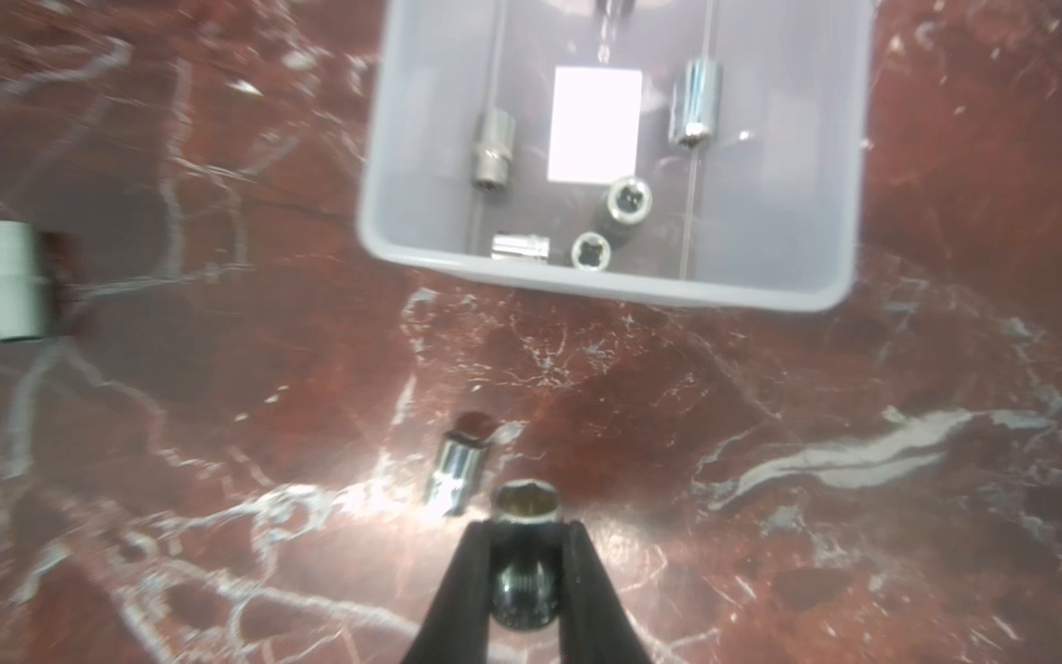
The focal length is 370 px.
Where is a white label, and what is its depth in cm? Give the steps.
Position in the image: (595, 93)
Edge pixels: (590, 183), (599, 67)
Apparent span = √((599 - 590)² + (183 - 67)²) = 116 px
Physical span ≈ 4.6 cm
Distance from the camera = focal length · physical span / apparent span = 370 · 4.6 / 116 = 14.7 cm
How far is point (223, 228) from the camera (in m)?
0.167
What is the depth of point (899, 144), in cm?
14.9
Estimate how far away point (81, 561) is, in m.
0.164
